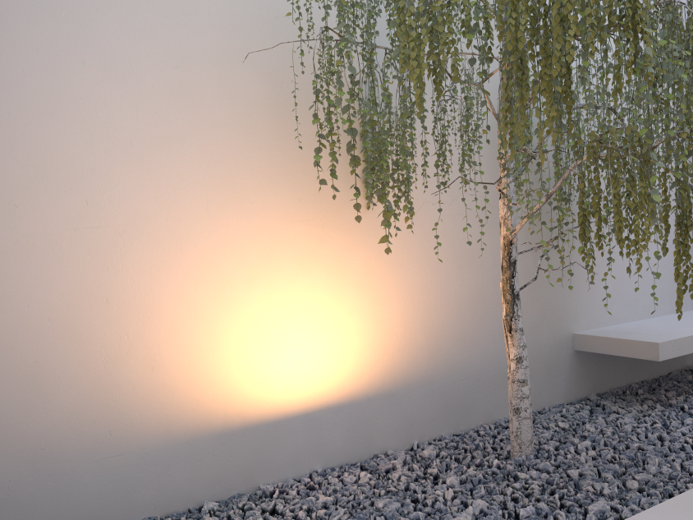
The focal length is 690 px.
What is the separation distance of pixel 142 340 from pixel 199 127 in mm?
875

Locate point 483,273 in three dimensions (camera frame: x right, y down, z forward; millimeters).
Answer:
(712, 67, 3705)

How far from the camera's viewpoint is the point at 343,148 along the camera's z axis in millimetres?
3391

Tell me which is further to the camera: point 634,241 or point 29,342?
point 29,342

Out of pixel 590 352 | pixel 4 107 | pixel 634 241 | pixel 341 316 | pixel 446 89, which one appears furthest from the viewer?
pixel 590 352

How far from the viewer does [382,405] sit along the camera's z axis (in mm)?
3464

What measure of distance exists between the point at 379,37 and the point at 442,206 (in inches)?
33.9

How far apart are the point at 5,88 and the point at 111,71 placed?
332 millimetres

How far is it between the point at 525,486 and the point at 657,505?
608 mm

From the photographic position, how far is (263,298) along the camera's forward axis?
3.24 meters

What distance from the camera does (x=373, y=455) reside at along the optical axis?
3442 millimetres

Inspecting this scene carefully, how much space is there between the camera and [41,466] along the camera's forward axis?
2924 millimetres

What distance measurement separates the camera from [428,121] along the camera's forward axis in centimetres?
357

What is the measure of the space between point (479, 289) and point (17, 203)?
78.2 inches

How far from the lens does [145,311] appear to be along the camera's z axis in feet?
10.0

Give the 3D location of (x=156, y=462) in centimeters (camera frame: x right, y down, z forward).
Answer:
(-71, 81, 307)

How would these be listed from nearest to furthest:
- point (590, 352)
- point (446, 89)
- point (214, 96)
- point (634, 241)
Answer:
1. point (634, 241)
2. point (214, 96)
3. point (446, 89)
4. point (590, 352)

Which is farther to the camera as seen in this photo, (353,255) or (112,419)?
(353,255)

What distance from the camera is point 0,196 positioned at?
2889mm

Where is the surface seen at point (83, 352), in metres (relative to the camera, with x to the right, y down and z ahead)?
(-0.93, 0.35, 2.98)

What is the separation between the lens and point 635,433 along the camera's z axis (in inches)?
124

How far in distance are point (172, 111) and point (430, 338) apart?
5.02 ft

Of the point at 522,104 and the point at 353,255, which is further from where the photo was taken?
the point at 353,255
